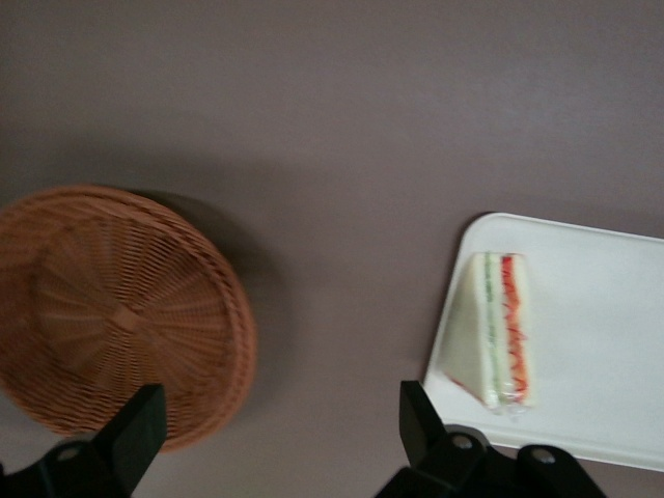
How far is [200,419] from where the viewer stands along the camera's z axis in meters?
0.423

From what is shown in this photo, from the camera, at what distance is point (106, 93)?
375mm

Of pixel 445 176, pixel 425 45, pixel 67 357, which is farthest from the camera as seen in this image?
pixel 67 357

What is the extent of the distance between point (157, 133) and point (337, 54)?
18.5 centimetres

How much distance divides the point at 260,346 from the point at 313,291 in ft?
0.296

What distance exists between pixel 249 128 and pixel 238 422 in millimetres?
339

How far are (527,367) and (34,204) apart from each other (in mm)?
461

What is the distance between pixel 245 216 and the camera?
1.326 ft

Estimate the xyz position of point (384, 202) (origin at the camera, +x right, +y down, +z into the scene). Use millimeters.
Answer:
(48, -50, 394)

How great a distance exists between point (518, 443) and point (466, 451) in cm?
44.4

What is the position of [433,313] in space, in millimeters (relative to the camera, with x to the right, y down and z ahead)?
(105, 63, 428)

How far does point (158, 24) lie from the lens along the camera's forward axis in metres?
0.356

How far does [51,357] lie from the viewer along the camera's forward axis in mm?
449

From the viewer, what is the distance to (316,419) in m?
0.475

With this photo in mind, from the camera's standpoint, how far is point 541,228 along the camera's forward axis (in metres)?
0.392

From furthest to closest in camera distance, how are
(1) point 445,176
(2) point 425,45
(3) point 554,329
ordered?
(3) point 554,329
(1) point 445,176
(2) point 425,45

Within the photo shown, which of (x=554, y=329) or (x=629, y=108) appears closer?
(x=629, y=108)

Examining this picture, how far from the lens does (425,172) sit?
1.259 ft

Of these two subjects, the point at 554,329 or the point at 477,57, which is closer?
the point at 477,57

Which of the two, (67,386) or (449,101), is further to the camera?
(67,386)

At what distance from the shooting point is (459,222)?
0.397 m

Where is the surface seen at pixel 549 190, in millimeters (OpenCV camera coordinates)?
(205, -61, 383)
